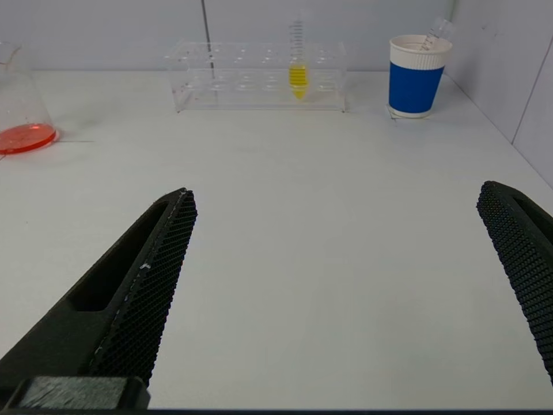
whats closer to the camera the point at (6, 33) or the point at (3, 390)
point at (3, 390)
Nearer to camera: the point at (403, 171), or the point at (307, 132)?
point at (403, 171)
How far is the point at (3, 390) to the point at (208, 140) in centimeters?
41.6
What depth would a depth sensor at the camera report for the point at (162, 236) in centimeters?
10.3
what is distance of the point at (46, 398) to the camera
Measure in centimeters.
6.2
